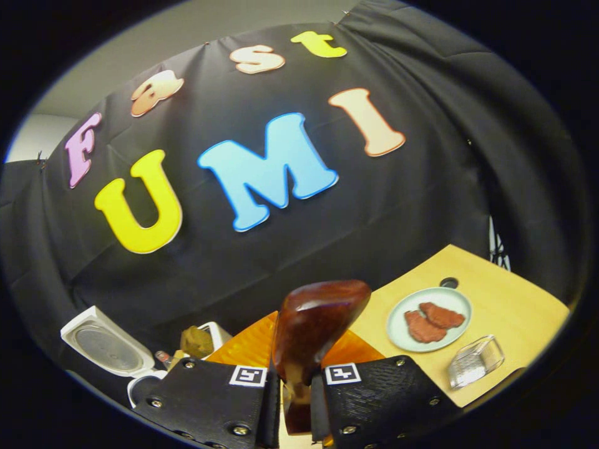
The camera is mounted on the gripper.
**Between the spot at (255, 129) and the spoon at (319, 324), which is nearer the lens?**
the spoon at (319, 324)

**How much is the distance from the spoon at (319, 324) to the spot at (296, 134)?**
about 61.8cm

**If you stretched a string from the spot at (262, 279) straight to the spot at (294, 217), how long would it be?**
about 24.3cm

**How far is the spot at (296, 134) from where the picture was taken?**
about 56.3cm

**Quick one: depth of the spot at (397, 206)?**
about 62.2cm

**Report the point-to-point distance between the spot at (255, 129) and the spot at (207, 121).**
about 16.6cm

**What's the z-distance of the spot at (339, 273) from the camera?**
about 63.5cm

